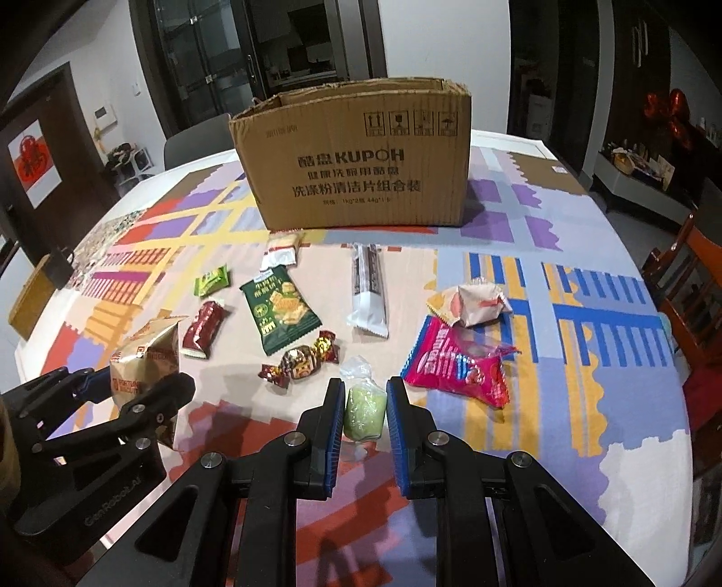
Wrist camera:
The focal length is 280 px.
Prompt: Give me the depth of the spot at (x=437, y=366). Use meters. A rough figure will do.
Response: 0.18

Prompt: Looking at this photo, would you say the spot at (x=314, y=349) is nearer to the camera than the spot at (x=347, y=289)? Answer yes or no.
Response: yes

Prompt: How much larger is the depth of the spot at (x=340, y=146) than that of the spot at (x=343, y=544) in meters? A rough figure will do.
Response: 0.10

Prompt: Let me check the distance from the spot at (x=314, y=349) to the spot at (x=351, y=221). Use meters. A rough figure will do.
Response: 0.16

Prompt: Who's farther from the camera here, the spot at (x=351, y=221) or the spot at (x=516, y=343)?
Response: spot at (x=351, y=221)

